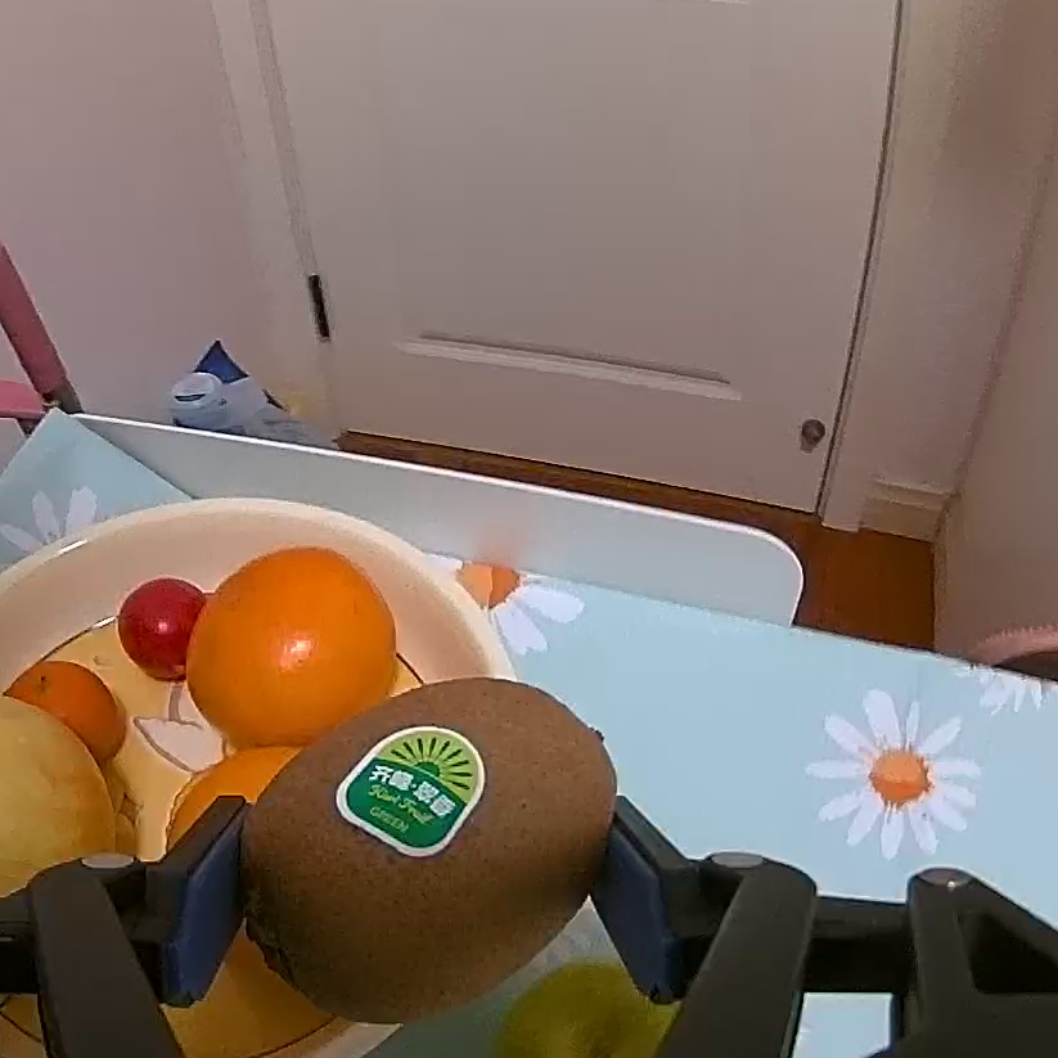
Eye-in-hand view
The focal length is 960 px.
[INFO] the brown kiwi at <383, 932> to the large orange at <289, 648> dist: 6 in
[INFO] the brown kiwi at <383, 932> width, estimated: 2 in
